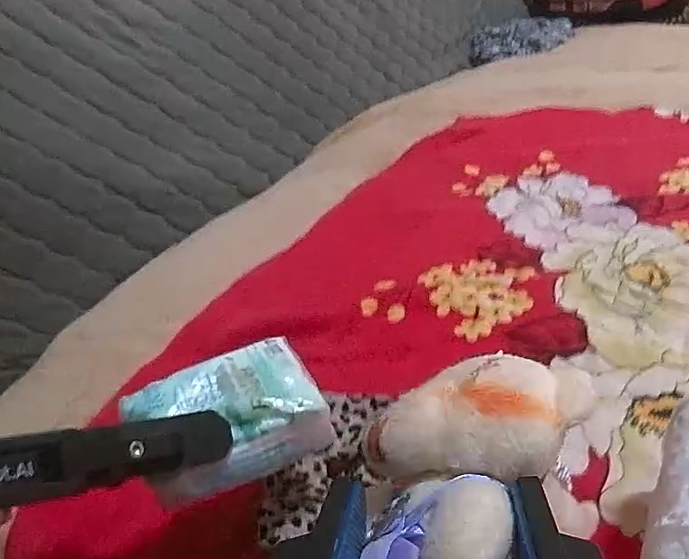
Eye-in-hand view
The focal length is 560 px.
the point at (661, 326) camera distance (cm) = 30.4
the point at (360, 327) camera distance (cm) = 38.6
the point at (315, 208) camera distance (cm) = 63.6
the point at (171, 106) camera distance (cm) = 72.0
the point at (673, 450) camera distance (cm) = 17.0
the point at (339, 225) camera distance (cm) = 54.5
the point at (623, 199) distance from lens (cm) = 47.2
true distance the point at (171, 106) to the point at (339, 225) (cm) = 34.8
